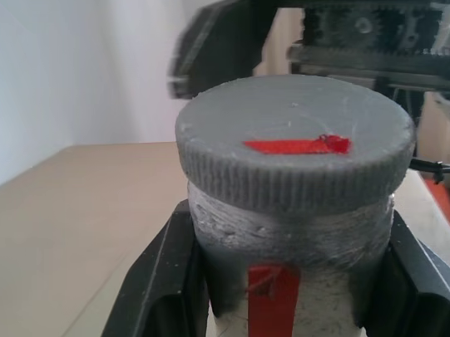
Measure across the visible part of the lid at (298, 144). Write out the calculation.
Physical span ≈ 4.3 cm
Edge pixels: (177, 144), (413, 144)
Span in pixels = 413 − 177 = 236 px
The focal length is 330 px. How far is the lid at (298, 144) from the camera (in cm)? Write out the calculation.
Depth = focal length × physical span / span in pixels = 330 × 4.3 / 236 = 6.0 cm
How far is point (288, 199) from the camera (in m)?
0.054
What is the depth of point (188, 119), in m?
0.065
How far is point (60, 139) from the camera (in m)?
0.833
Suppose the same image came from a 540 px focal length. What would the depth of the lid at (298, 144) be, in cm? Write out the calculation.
Depth = focal length × physical span / span in pixels = 540 × 4.3 / 236 = 9.8 cm
